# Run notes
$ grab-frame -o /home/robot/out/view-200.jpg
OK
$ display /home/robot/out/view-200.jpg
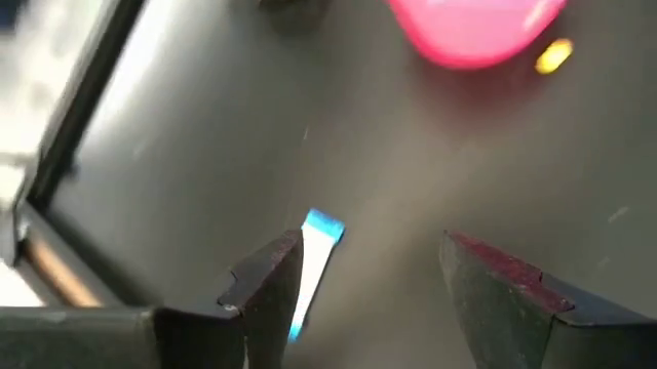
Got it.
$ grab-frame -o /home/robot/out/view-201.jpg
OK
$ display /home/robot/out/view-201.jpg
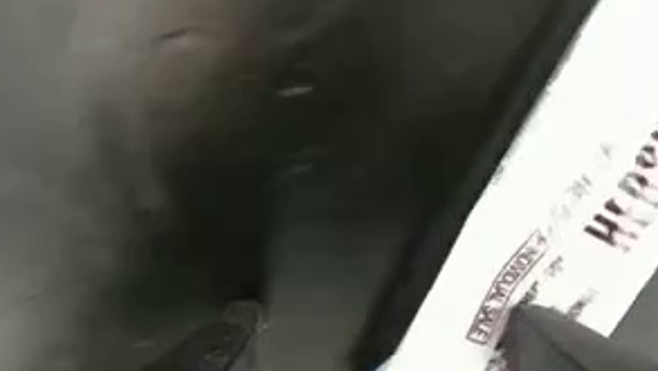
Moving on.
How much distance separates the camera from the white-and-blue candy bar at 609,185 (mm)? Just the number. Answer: 110
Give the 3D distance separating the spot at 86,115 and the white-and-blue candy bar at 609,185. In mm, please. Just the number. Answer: 78
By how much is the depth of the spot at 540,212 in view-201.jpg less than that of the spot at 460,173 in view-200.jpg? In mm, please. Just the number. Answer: 137
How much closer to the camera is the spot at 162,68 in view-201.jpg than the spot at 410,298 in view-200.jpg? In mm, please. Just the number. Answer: 144
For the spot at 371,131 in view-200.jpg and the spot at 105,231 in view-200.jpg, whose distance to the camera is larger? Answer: spot at 105,231 in view-200.jpg
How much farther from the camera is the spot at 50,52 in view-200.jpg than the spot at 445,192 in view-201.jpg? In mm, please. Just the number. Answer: 329
